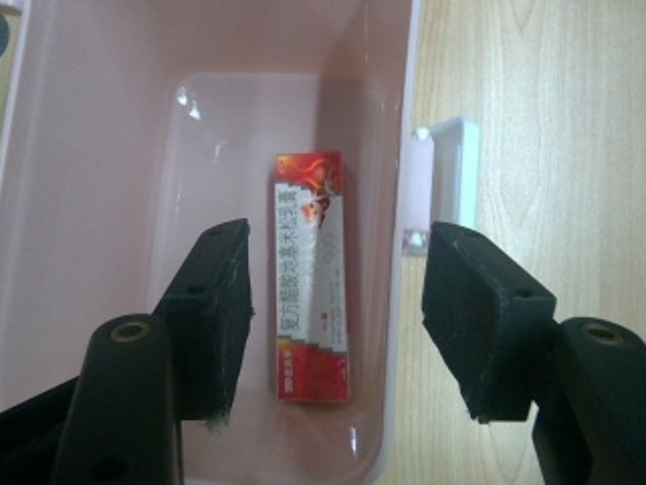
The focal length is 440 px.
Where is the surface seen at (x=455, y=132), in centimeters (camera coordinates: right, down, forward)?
(4.4, -3.7, 14.8)

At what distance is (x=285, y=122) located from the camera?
29.0 cm

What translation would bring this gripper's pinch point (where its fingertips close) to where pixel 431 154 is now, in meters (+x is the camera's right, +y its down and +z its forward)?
(0.034, -0.038, 0.039)

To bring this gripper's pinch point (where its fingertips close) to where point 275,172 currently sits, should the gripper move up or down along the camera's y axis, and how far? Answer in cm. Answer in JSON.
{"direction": "up", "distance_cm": 4.9}

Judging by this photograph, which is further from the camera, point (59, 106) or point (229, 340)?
point (59, 106)

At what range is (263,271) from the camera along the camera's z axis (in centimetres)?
27.7

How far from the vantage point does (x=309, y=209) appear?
25.6cm

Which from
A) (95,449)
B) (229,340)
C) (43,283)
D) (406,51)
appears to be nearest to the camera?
(95,449)

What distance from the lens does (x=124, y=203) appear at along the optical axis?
0.250 m

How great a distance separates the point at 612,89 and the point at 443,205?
0.205m

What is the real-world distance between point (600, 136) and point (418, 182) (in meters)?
0.189

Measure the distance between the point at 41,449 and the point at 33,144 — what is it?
6.38 inches

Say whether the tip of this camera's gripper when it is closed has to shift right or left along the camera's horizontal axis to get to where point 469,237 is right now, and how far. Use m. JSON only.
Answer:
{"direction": "right", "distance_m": 0.028}

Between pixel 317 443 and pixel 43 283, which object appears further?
pixel 317 443

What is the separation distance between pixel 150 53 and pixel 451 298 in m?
0.246

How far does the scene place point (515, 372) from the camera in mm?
78

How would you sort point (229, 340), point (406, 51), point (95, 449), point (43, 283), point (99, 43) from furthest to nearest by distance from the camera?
point (99, 43) > point (43, 283) > point (406, 51) > point (229, 340) > point (95, 449)

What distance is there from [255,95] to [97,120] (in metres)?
0.108

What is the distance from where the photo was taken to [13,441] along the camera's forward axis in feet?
0.200

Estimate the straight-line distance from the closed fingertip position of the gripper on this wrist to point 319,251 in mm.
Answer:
139

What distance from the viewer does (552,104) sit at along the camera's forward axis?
0.279 meters

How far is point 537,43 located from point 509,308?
0.273m

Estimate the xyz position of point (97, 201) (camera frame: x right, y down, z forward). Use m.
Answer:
(-0.119, -0.022, 0.224)

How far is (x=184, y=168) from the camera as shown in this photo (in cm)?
29.1

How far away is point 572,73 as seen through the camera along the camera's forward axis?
28.1 centimetres

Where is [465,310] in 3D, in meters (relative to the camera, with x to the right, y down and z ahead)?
(0.028, 0.013, 0.087)
